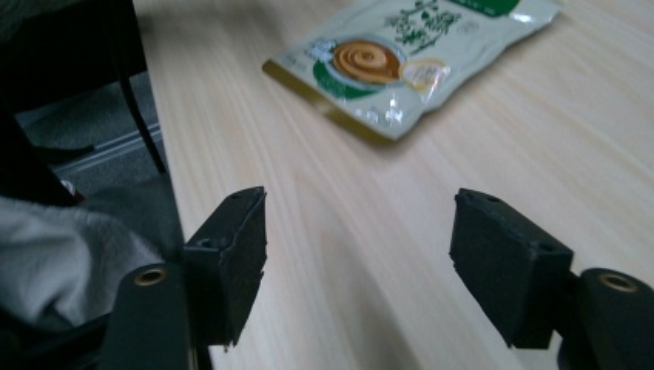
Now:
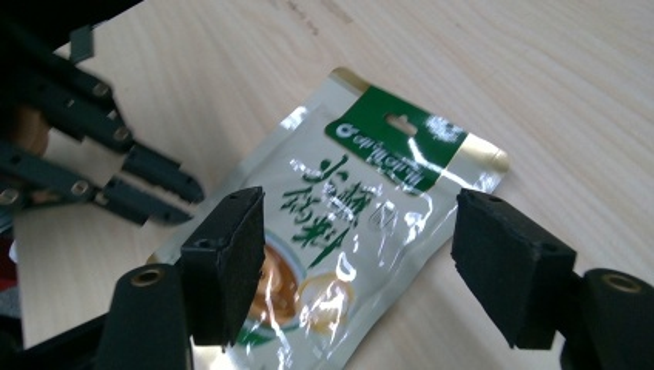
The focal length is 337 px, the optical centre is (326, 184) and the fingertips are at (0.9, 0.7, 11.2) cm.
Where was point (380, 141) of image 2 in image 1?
out of view
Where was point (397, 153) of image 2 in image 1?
out of view
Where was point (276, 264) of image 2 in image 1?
[383, 52]
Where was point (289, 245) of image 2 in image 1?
[393, 43]
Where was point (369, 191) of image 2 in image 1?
[456, 16]
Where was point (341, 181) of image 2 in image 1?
[433, 11]
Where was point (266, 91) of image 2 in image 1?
out of view
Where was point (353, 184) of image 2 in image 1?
[443, 12]
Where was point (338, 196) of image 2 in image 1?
[431, 19]
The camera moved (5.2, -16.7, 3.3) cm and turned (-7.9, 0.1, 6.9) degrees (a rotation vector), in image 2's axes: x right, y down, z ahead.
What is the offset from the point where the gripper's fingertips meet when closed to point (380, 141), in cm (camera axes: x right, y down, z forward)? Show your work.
Same point in image 1: out of view, so can't triangulate
Depth by eye ≈ 20.1 cm
Right of the camera = (x - centre x) · depth / focal length = (380 - 326) · 20.1 / 337 = 3.2 cm
Down from the camera = (y - centre y) · depth / focal length = (141 - 184) · 20.1 / 337 = -2.6 cm
Offset = (right, down, depth) - fingertips = (3.2, -2.6, 20.1) - (0.9, 0.7, 11.2) = (2.3, -3.3, 8.9) cm
If I closed now, would that point be between the fingertips? no
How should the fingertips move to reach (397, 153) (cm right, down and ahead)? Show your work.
Same point in image 1: out of view, so can't triangulate
Depth by eye ≈ 19.4 cm
Right of the camera = (x - centre x) · depth / focal length = (397 - 326) · 19.4 / 337 = 4.1 cm
Down from the camera = (y - centre y) · depth / focal length = (153 - 184) · 19.4 / 337 = -1.8 cm
Offset = (right, down, depth) - fingertips = (4.1, -1.8, 19.4) - (0.9, 0.7, 11.2) = (3.2, -2.5, 8.2) cm
If I closed now, would that point be between the fingertips? no
